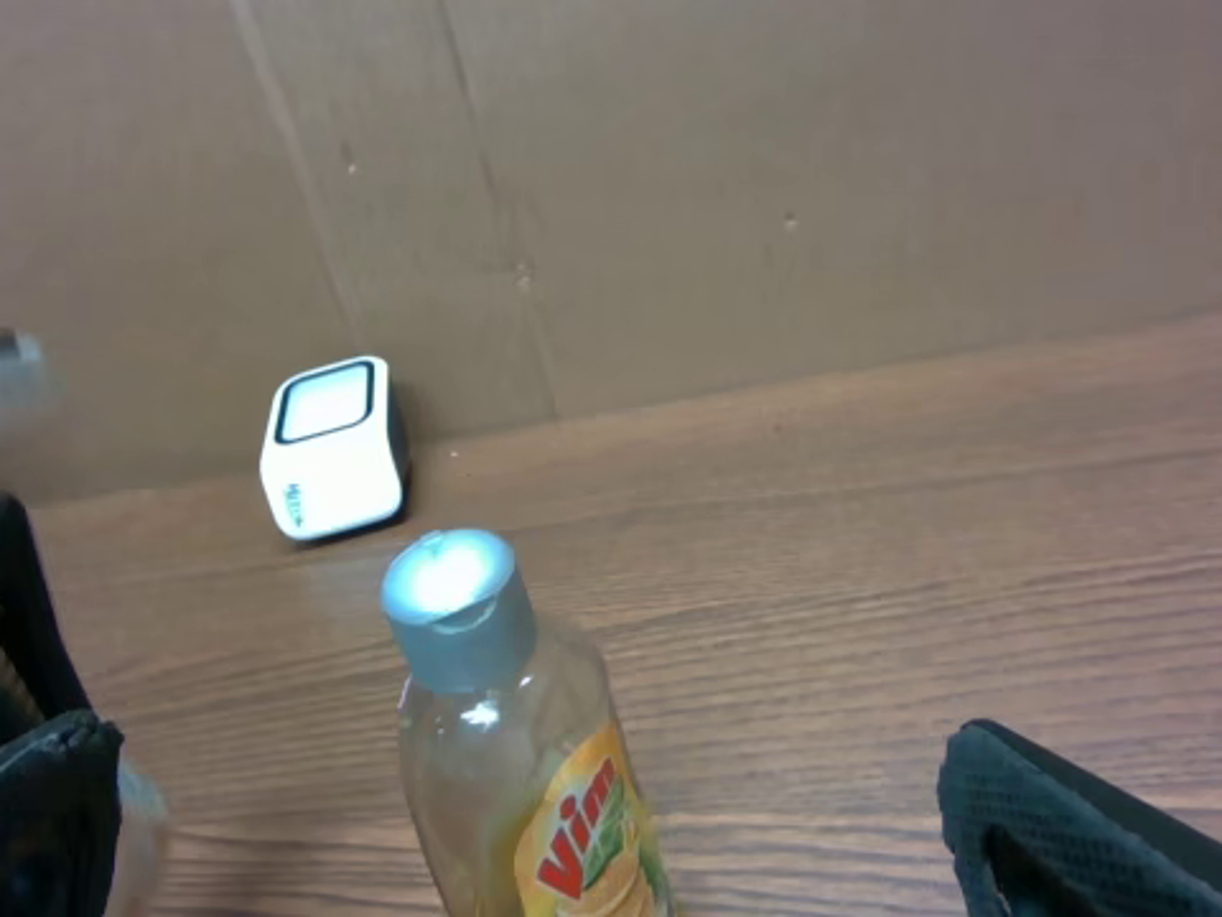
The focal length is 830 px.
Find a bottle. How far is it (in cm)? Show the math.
Location: (535, 829)
Edges: (403, 769), (612, 705)
Span in pixels = sqrt((612 - 403)^2 + (769 - 705)^2) = 219 px
Real span: about 5.2 cm
Depth = focal length * real span / span in pixels = 830 * 5.2 / 219 = 19.7 cm
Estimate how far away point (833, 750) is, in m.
0.31
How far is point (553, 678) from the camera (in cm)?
19.1
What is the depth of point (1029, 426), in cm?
46.5
